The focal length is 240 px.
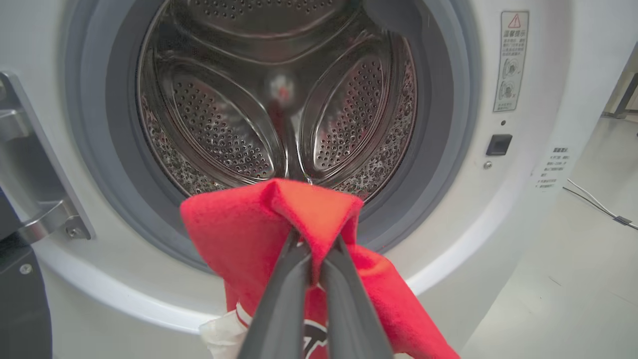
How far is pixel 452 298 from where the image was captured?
1.056ft

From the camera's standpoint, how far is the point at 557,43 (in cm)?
17.6

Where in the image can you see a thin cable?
(609,213)

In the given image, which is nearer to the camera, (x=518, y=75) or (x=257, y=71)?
(x=518, y=75)

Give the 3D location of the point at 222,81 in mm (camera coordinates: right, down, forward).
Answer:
(-198, -235, 497)

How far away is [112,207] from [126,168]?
0.037 m

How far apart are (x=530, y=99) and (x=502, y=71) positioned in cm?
4.3

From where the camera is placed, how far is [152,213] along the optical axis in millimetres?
210

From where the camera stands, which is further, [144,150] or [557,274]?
[557,274]

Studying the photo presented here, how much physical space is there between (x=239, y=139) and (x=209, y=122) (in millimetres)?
75

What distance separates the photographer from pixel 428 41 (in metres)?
0.182

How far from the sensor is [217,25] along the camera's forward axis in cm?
42.7

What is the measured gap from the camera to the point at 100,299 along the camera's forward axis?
0.225 meters

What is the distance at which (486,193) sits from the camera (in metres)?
0.255

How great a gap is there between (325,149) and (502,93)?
0.394 metres

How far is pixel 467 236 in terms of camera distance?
27.8 centimetres

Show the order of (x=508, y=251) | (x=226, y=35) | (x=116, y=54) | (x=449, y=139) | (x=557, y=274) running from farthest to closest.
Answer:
(x=557, y=274), (x=226, y=35), (x=508, y=251), (x=449, y=139), (x=116, y=54)

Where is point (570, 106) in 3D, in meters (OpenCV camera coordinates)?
(0.218, -0.076, 0.198)
